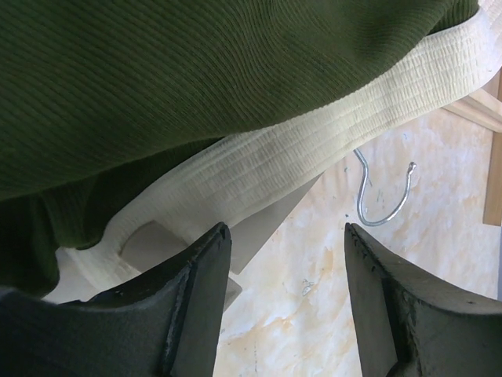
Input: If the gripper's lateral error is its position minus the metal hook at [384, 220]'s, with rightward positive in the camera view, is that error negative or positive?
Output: Negative
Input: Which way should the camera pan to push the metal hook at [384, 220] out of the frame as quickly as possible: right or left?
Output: Left
